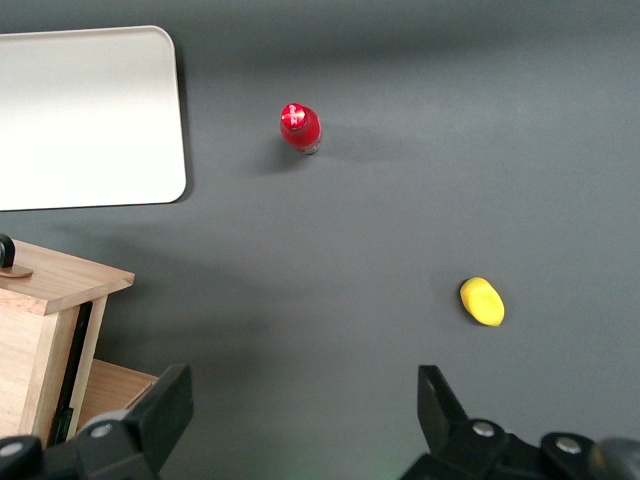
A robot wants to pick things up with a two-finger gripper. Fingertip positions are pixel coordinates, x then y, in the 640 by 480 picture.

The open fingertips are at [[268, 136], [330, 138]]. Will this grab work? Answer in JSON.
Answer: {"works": false, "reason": "slips"}

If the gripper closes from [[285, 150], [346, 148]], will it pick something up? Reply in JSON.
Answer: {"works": false, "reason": "misses"}

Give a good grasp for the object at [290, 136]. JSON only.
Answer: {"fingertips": [[268, 125], [330, 123]]}

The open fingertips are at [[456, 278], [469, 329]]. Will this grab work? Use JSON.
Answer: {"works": false, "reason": "slips"}

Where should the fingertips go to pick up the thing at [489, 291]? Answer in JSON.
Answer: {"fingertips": [[461, 313], [497, 288]]}

